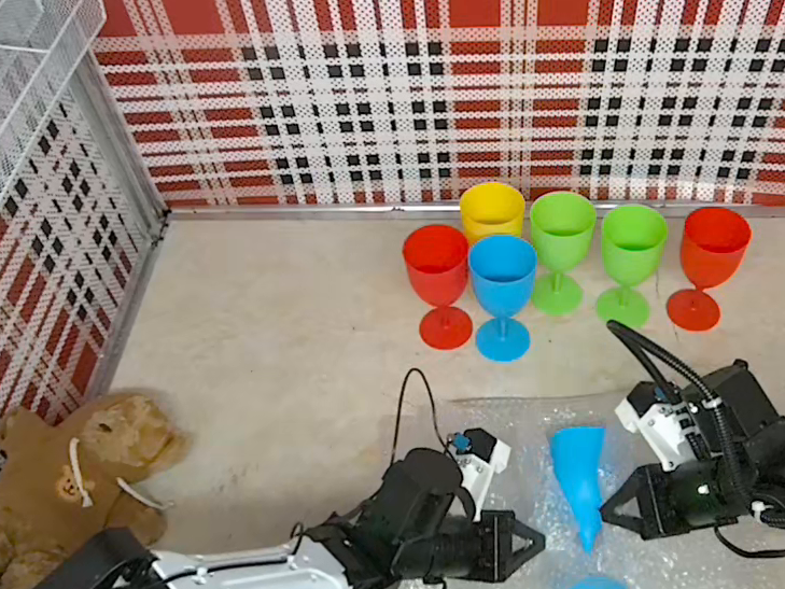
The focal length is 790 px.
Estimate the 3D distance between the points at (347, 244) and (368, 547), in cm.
63.3
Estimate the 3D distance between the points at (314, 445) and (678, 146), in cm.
69.7
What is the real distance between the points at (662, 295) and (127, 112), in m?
0.811
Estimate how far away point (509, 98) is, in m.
1.141
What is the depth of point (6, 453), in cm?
87.9
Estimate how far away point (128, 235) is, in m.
1.224
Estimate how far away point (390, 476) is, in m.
0.677
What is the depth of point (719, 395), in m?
0.664
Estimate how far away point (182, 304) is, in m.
1.155
